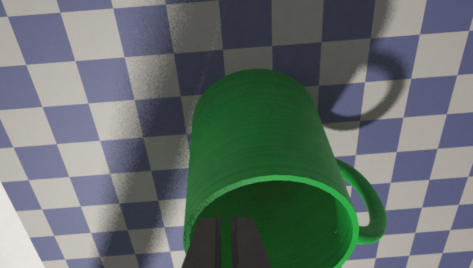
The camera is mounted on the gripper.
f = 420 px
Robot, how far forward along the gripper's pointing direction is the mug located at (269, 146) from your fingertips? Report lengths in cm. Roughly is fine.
approximately 7cm

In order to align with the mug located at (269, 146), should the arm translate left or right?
right

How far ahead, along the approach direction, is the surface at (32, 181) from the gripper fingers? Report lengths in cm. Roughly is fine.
approximately 16cm

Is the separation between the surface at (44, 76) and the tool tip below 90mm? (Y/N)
N

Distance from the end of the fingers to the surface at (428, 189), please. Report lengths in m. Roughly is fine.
approximately 0.26m

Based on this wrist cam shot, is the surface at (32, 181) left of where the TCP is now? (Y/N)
Y

